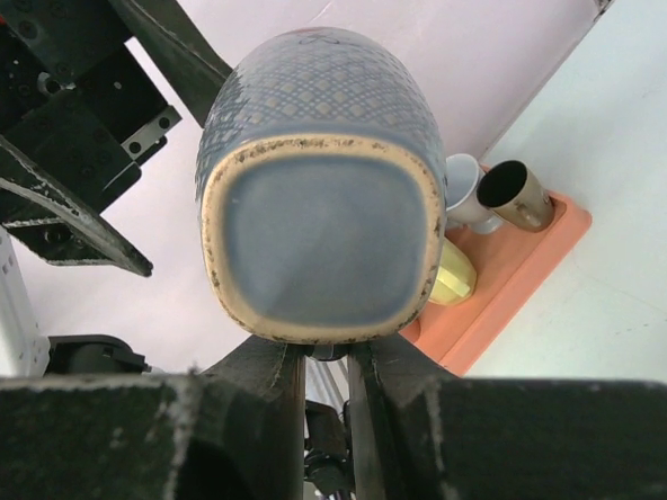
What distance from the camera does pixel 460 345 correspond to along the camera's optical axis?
0.54 meters

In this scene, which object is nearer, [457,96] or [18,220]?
[18,220]

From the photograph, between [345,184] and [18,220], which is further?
[18,220]

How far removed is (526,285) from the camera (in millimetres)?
532

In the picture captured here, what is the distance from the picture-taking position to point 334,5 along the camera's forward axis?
60.2cm

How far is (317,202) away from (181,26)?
0.487ft

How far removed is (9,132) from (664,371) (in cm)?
51.8

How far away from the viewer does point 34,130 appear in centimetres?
18.8

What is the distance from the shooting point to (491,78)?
28.54 inches

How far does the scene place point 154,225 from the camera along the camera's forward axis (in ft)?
2.19

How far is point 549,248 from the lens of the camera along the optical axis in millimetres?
520

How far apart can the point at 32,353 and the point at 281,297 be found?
374mm

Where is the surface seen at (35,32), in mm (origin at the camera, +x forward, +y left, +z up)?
(179, 123, 90)

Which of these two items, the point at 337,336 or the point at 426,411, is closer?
the point at 426,411

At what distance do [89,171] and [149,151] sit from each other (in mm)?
35

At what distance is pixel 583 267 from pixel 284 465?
53.1cm

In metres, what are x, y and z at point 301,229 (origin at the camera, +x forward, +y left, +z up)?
(0.076, 0.006, 0.004)

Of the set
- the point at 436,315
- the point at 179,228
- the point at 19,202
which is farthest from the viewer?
the point at 179,228

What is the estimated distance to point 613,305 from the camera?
0.46 meters

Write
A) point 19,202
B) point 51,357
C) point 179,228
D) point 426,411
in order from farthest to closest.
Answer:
point 179,228 → point 51,357 → point 19,202 → point 426,411

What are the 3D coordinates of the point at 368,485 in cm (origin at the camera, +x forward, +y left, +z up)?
(7.3, -0.6, -3.9)

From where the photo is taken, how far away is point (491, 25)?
68.1 centimetres

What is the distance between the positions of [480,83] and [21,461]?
2.619 feet
